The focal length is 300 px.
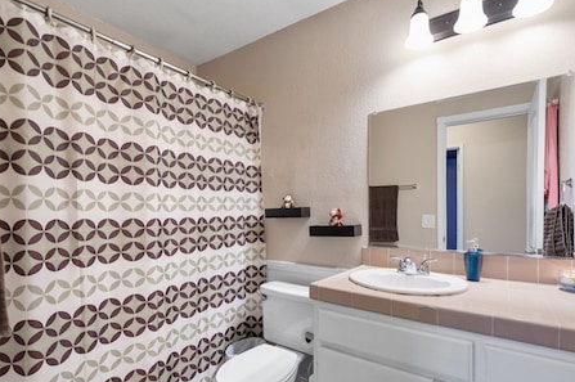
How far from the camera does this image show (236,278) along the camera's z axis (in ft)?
6.63

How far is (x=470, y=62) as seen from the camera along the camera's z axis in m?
1.45

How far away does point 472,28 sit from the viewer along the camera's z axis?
1382mm

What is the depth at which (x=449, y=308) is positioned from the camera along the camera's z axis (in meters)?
0.89

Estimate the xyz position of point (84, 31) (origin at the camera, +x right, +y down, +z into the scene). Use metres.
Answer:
(-0.86, -0.68, 1.45)

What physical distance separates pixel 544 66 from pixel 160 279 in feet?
6.95

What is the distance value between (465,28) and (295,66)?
1072 millimetres

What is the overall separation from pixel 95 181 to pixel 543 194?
200 cm

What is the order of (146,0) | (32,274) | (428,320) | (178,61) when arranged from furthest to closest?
(178,61) > (146,0) > (32,274) > (428,320)

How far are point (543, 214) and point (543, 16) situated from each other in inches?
34.6

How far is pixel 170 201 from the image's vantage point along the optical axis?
5.55ft

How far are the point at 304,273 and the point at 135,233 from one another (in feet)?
3.33

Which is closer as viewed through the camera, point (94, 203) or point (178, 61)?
point (94, 203)

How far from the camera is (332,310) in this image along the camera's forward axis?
1.15 m

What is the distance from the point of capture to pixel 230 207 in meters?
2.02

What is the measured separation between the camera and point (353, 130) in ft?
5.99

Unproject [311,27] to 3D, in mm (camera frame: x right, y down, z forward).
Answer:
(185, -1065, 2053)

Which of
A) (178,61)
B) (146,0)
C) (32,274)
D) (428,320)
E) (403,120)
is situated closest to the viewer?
(428,320)

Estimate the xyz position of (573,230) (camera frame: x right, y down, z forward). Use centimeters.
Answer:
(123, 17, 114)

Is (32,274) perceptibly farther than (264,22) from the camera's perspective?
No

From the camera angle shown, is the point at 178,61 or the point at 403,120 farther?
the point at 178,61

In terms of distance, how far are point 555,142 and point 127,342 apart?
2199 millimetres

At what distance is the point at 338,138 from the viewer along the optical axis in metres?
1.89
